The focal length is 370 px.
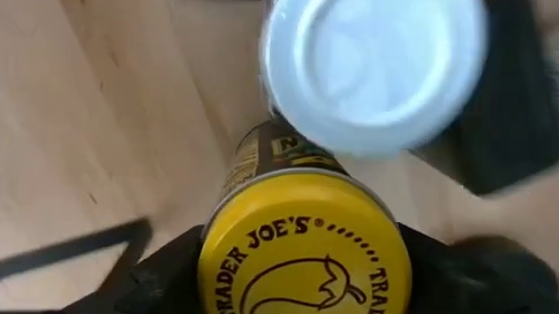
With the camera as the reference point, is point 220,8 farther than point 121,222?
No

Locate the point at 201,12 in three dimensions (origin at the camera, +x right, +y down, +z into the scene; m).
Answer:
(-0.035, -0.065, 0.169)

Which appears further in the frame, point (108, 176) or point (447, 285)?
point (108, 176)

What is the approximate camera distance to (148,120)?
17.9 centimetres

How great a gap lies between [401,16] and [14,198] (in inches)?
7.88

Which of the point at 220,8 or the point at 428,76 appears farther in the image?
the point at 220,8

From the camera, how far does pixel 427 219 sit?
205 millimetres

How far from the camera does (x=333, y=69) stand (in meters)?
0.074

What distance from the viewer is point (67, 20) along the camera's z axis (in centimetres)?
16.5

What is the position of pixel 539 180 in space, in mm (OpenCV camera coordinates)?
(140, 13, 205)

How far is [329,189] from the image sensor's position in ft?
0.244

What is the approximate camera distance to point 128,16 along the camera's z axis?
0.548 feet

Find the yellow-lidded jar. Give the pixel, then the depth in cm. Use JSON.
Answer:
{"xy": [303, 283], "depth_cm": 7.7}

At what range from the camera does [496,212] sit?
0.682ft

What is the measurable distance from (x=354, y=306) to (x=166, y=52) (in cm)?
14.1

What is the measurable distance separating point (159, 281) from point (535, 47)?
0.111 m

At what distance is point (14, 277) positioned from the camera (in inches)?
7.68

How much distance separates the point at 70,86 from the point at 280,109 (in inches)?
5.53
